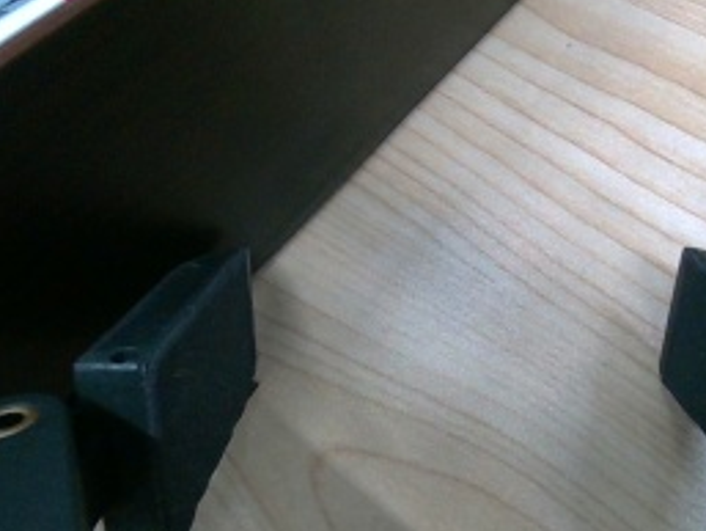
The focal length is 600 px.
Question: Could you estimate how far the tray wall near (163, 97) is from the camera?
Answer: 7.2 cm.

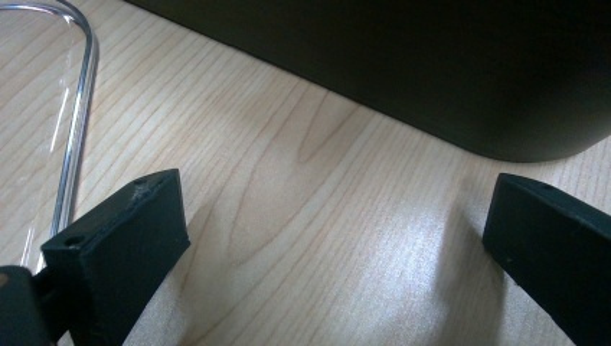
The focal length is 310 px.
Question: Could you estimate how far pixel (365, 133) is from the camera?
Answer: 11.2 cm.

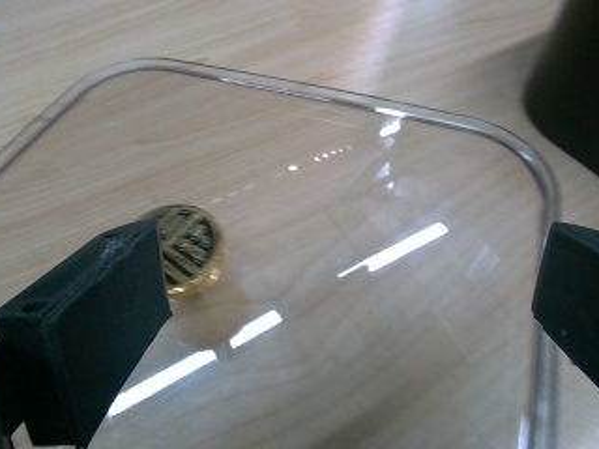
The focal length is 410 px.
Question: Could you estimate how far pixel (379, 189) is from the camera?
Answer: 17.9 cm.

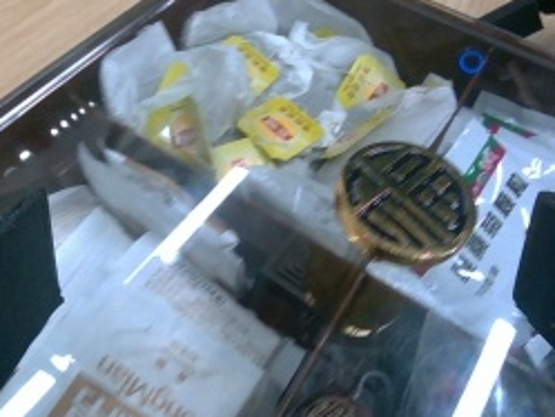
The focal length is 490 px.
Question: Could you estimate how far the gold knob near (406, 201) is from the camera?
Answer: 11.4 cm.

